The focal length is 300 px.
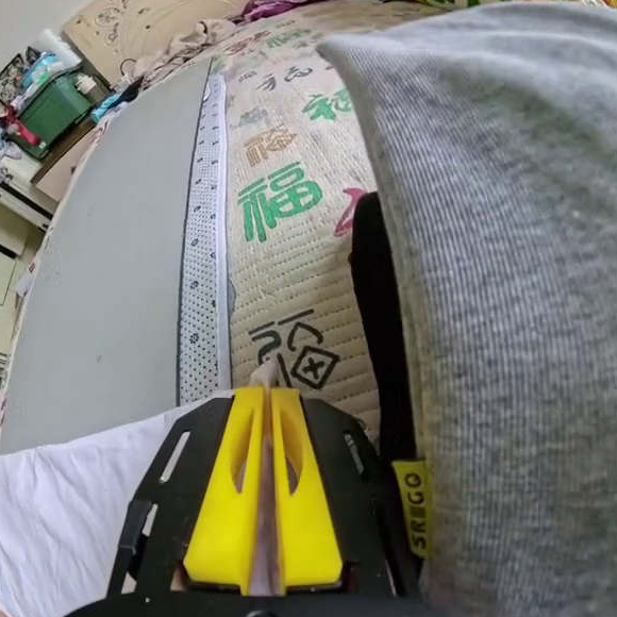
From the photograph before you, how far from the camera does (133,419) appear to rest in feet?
0.752

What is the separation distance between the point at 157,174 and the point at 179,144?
82mm

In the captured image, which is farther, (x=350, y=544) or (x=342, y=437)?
(x=342, y=437)

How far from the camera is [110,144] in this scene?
0.732 metres

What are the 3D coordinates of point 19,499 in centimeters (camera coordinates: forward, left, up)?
(20.3, 36.5, -21.4)

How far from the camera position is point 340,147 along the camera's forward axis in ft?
1.061

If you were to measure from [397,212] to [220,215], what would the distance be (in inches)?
11.38

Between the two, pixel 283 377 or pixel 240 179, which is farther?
pixel 240 179

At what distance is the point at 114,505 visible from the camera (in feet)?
0.585

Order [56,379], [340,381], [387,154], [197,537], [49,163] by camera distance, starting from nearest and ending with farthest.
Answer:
[197,537]
[387,154]
[340,381]
[56,379]
[49,163]

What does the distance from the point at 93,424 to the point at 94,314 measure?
15.3cm

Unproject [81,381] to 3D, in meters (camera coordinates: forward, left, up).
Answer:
(0.277, 0.265, -0.071)

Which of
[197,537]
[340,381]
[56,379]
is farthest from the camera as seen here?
[56,379]

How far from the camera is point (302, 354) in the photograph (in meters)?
0.221

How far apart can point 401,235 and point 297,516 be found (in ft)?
0.247

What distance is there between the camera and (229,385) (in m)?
0.221

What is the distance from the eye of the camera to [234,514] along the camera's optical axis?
0.189ft

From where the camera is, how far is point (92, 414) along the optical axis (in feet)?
0.810

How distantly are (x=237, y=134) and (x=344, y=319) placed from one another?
0.365 meters

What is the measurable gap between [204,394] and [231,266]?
128 mm

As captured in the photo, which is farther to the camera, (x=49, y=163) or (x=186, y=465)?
(x=49, y=163)

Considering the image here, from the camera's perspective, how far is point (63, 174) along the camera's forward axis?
1.233 m

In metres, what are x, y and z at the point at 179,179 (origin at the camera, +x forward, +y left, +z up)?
(0.402, 0.177, 0.198)
